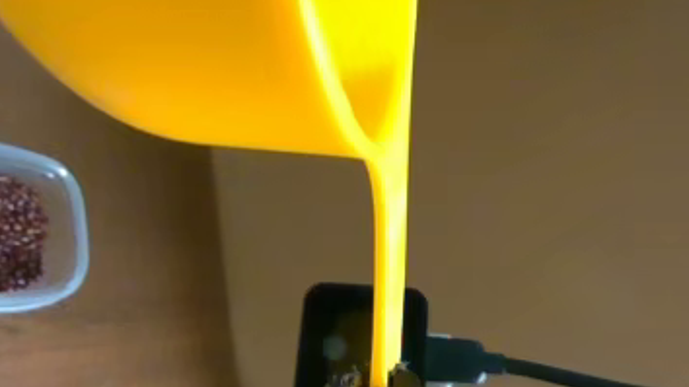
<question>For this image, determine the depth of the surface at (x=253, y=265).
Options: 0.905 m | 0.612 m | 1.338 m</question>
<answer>0.905 m</answer>
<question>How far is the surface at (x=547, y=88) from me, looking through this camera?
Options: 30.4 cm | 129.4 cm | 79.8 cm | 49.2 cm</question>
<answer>79.8 cm</answer>
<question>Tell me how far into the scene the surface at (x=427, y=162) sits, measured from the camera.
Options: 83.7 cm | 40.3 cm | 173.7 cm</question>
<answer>83.7 cm</answer>
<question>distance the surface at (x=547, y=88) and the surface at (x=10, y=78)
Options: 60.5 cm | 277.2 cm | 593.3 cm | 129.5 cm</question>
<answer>60.5 cm</answer>
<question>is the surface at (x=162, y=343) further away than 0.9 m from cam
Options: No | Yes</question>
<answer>No</answer>
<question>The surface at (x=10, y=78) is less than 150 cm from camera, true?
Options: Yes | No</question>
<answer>Yes</answer>
